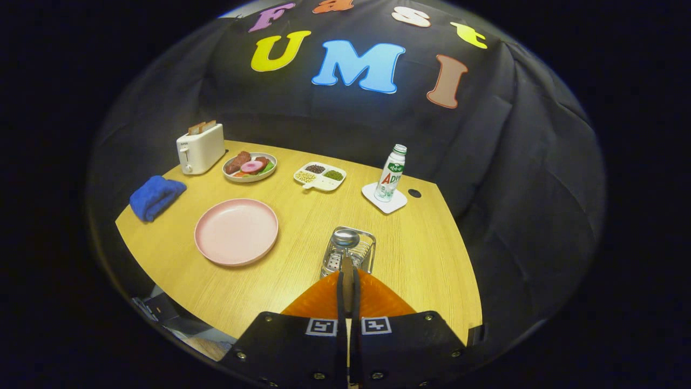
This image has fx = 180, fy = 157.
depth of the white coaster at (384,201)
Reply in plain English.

It's roughly 570 millimeters from the lens.

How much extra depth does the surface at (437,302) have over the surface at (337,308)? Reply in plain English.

Around 196 millimeters deeper.

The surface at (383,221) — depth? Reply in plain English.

Somewhere near 503 millimeters.

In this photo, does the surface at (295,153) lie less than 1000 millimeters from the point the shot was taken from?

Yep

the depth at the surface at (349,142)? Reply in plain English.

Roughly 754 millimeters from the viewpoint.

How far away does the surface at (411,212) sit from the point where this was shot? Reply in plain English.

The depth is 564 millimeters.

